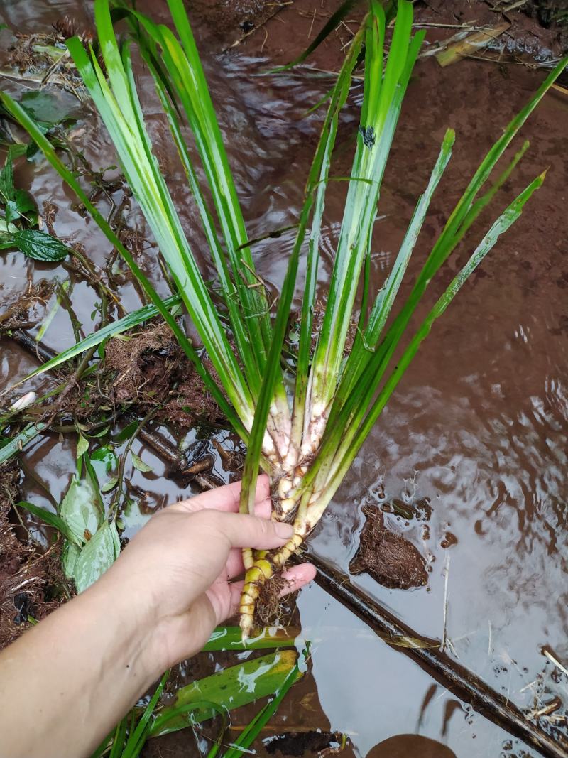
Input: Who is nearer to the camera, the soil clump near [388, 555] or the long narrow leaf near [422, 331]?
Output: long narrow leaf
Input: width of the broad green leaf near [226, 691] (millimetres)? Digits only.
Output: 35
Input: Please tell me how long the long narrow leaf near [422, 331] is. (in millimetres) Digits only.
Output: 307
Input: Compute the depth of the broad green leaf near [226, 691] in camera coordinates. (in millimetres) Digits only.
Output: 615
